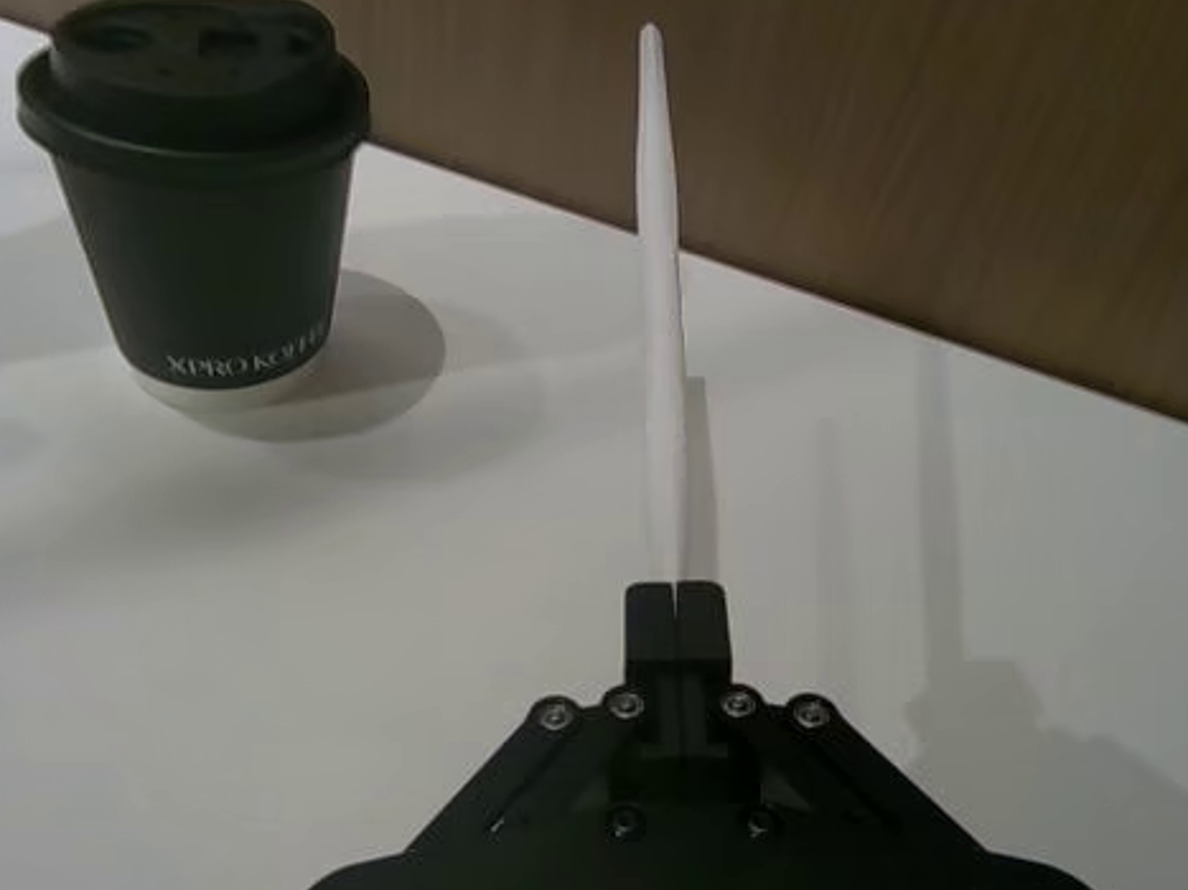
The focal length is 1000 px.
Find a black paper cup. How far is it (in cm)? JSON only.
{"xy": [202, 120], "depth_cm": 24.2}
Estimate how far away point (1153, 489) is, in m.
0.36
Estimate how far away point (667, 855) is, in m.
0.11
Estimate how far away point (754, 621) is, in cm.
28.5
